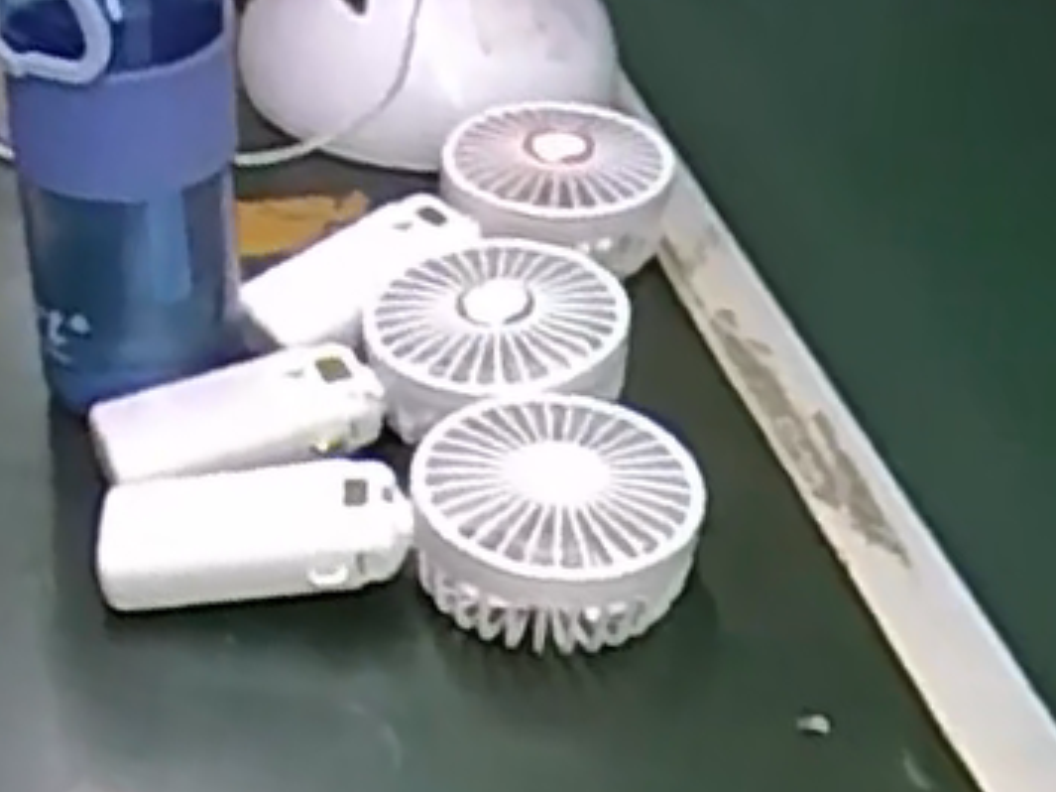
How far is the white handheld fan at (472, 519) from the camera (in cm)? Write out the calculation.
Opposite edges: (96, 527), (703, 523)
True size ≈ 19.2 cm
Size in the image = √((703 − 96)² + (527 − 523)²) = 607 px
Focal length ≈ 1800 px
Depth = focal length × true size / size in the image = 1800 × 19.2 / 607 = 56.9 cm
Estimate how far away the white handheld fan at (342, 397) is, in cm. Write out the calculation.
Opposite edges: (90, 421), (627, 302)
True size ≈ 19.0 cm
Size in the image = √((627 − 90)² + (421 − 302)²) = 550 px
Depth = focal length × true size / size in the image = 1800 × 19.0 / 550 = 62.2 cm
